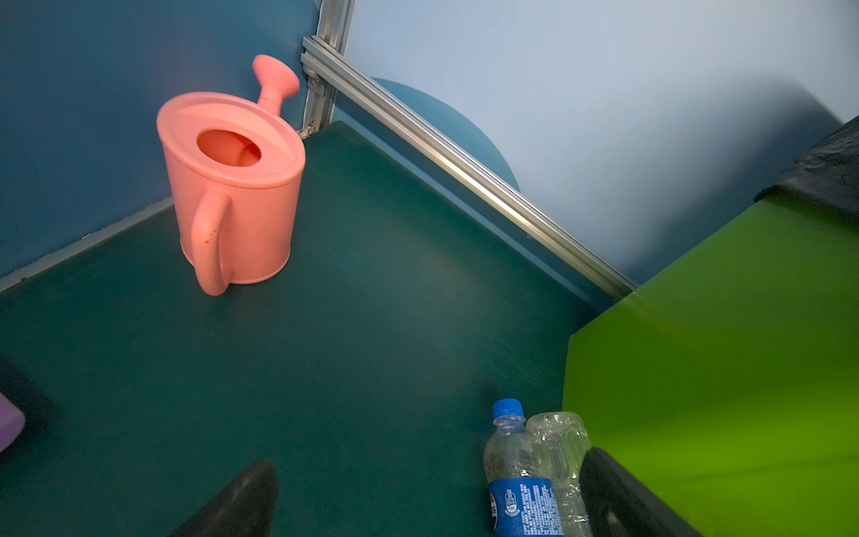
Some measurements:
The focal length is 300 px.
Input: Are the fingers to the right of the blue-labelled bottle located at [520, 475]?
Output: no
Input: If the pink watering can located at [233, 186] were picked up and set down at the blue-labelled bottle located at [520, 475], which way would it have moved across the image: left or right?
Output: right
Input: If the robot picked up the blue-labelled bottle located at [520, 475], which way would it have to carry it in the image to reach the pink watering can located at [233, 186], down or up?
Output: up
